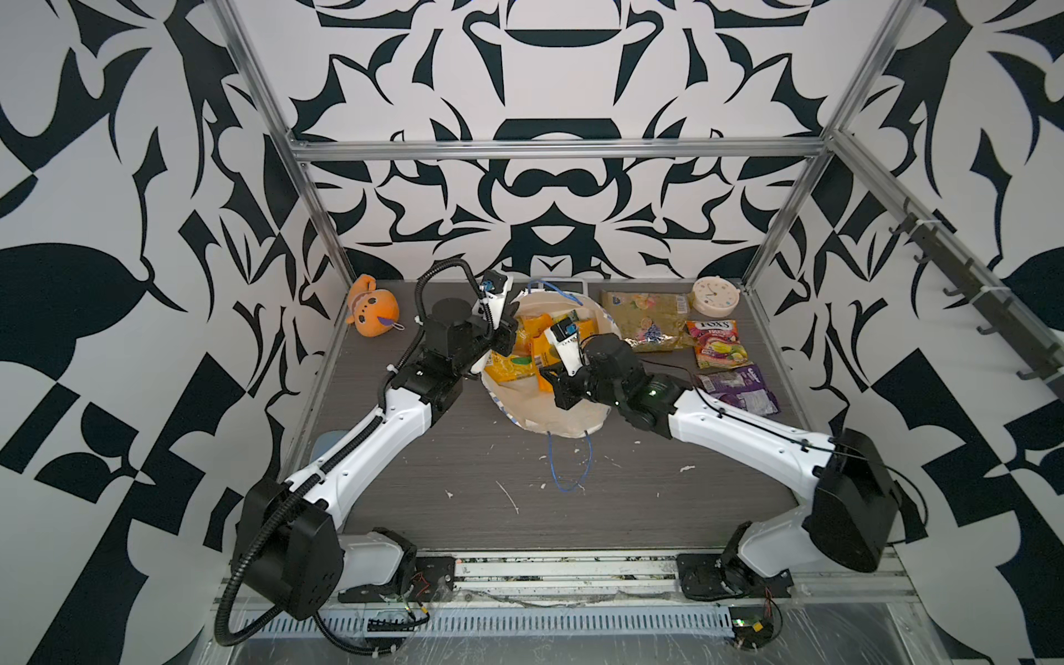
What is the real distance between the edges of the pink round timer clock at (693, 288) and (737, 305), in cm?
12.5
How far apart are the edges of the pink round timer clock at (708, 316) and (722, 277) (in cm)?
13.6
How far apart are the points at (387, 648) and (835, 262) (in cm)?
115.5
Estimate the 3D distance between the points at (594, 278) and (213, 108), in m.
0.935
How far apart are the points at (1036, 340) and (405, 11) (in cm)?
108.2
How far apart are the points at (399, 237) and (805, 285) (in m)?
1.064
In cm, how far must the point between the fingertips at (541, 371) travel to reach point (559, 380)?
11.3
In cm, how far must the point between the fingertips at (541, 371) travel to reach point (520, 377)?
20.9
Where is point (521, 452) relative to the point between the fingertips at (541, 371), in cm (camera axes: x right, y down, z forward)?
-4.2, 18.8, 10.6
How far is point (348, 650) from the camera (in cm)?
68.1
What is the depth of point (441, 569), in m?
0.758
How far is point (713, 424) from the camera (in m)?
0.527
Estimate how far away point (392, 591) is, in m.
0.676
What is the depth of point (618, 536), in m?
0.807
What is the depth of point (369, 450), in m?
0.482
